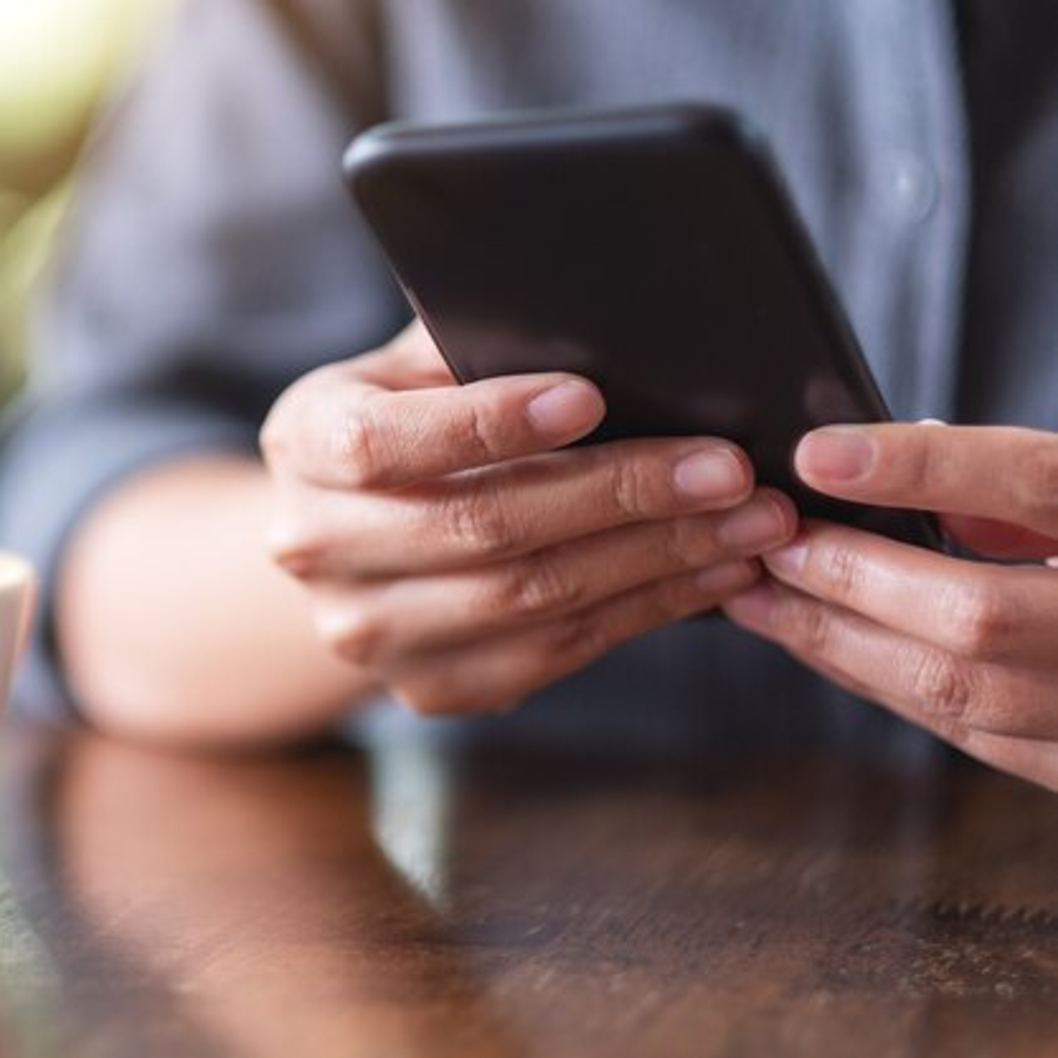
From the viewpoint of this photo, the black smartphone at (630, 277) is 0.530m away.
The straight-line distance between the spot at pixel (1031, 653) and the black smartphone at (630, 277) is 0.114m.
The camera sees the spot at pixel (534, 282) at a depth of 0.538m.
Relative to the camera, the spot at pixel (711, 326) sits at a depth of 0.535m.
